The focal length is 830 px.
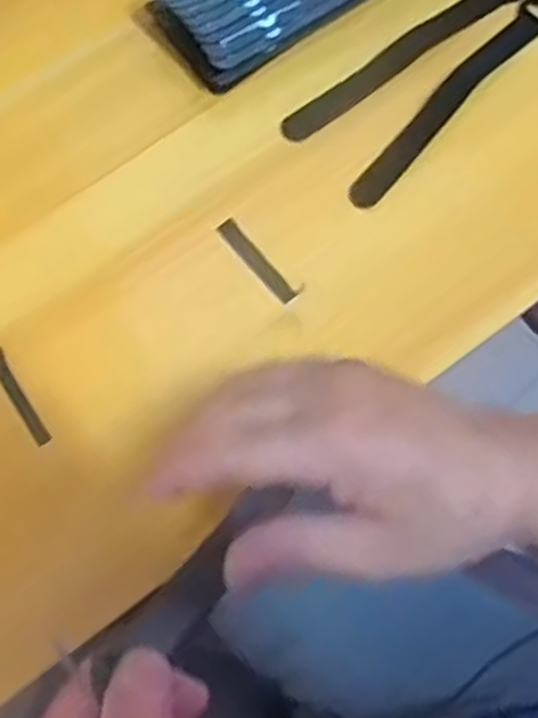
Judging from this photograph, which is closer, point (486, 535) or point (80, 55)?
point (486, 535)

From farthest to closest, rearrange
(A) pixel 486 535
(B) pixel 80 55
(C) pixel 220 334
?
1. (B) pixel 80 55
2. (C) pixel 220 334
3. (A) pixel 486 535

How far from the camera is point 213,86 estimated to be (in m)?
0.508

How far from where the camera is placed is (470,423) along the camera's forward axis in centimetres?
33.5

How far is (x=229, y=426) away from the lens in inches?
13.05

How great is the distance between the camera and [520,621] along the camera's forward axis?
48.5 centimetres

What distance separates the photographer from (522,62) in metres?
0.549

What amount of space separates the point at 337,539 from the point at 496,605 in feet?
0.684

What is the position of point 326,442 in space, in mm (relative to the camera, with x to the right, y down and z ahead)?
(21, 31, 318)

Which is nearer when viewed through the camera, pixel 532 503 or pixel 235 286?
pixel 532 503

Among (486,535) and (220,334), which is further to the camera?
(220,334)

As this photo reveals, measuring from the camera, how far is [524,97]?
549 mm

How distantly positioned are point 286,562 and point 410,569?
47 mm

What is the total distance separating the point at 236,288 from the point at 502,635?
24.1 centimetres

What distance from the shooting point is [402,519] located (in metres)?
0.320

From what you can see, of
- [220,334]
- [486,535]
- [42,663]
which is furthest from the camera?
[220,334]

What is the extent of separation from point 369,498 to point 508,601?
0.697ft

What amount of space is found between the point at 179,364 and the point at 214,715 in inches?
8.39

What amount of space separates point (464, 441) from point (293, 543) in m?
0.076

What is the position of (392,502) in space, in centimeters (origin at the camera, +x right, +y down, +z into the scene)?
(4.5, 5.3, 31.9)

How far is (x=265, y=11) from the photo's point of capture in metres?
0.493

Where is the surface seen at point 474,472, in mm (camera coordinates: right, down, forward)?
(77, 42, 326)

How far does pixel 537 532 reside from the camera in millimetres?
333
